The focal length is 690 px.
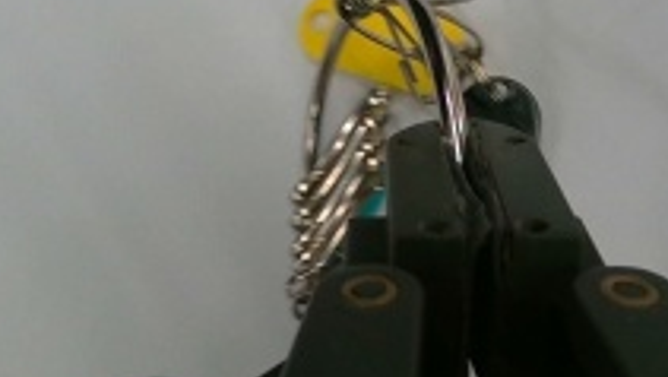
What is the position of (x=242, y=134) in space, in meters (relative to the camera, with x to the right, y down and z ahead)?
(-0.025, -0.015, 0.193)

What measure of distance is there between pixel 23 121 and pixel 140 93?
3.8cm

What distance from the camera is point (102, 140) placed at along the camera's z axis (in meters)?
0.205

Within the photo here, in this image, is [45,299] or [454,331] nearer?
[454,331]

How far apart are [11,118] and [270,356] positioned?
0.106 m

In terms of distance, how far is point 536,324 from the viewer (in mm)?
80

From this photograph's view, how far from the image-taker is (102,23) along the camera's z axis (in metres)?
0.207

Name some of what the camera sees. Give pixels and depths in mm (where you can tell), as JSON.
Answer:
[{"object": "yellow tag", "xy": [362, 45], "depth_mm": 181}, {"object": "key ring", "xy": [384, 87]}, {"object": "short chain", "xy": [340, 191]}]

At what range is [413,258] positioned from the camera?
3.17 inches

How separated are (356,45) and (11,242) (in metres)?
0.116

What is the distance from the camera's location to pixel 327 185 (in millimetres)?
178

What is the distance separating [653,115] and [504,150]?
8.1 cm

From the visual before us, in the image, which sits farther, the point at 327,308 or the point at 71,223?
the point at 71,223

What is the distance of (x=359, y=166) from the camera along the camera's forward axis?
0.177m

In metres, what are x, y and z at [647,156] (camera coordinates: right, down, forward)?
(0.078, -0.008, 0.165)

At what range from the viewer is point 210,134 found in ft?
0.643

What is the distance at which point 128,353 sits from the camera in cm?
19.8

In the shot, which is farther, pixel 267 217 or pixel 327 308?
pixel 267 217
